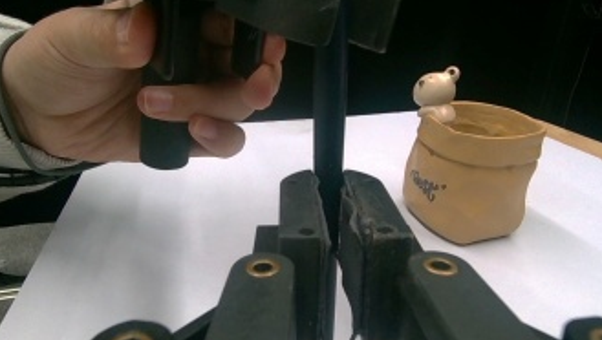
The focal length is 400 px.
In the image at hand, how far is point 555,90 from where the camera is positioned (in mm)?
1295

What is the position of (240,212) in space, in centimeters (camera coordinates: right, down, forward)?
(-4.5, 3.2, 29.5)

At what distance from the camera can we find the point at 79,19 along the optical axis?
5.91 inches

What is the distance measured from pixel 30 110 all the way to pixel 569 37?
1.45 metres

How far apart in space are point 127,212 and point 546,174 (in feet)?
1.20

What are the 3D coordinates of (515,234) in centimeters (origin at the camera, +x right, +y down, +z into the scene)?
(14.8, 4.5, 27.6)

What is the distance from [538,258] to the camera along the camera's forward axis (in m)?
0.25

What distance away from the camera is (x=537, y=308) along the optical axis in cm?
21.2

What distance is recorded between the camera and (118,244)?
255 mm

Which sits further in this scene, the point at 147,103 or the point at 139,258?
the point at 139,258

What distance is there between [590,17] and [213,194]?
1.37 metres

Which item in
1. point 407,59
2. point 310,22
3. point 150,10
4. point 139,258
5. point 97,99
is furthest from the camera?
point 407,59

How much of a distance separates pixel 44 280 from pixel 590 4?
4.883 feet

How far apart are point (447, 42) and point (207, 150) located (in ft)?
3.57

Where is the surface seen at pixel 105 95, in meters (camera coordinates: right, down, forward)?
(-0.094, -0.036, 0.190)

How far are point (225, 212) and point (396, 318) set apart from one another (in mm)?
232

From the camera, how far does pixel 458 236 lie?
0.26 meters

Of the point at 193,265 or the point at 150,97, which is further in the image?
the point at 193,265

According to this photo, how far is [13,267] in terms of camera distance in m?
1.17

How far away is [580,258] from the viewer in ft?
0.83

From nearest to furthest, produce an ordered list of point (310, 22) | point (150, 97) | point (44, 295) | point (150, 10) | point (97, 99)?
point (310, 22), point (150, 10), point (150, 97), point (97, 99), point (44, 295)

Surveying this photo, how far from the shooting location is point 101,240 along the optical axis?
259mm

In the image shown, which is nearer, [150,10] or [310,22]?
[310,22]
